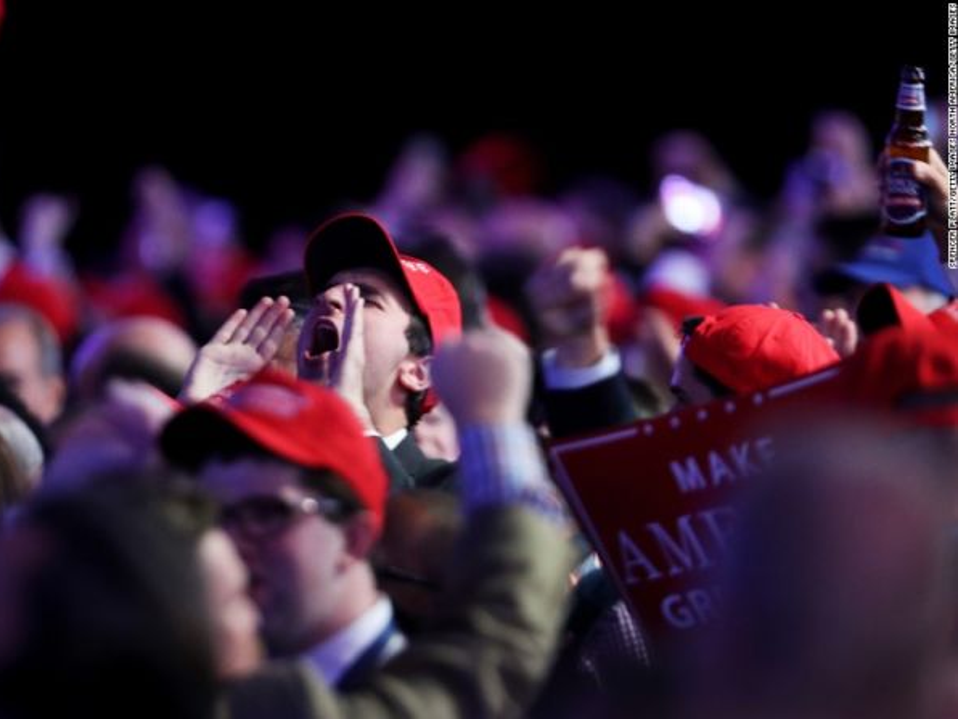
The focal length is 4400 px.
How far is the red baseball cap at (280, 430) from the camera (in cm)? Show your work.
Endpoints: (166, 424), (384, 518)
Actual size ~ 41.6 cm
Apparent size = sqrt((384 - 166)**2 + (518 - 424)**2) = 237 px
Distance from the camera = focal length * actual size / apparent size = 4400 * 41.6 / 237 = 772.3 cm
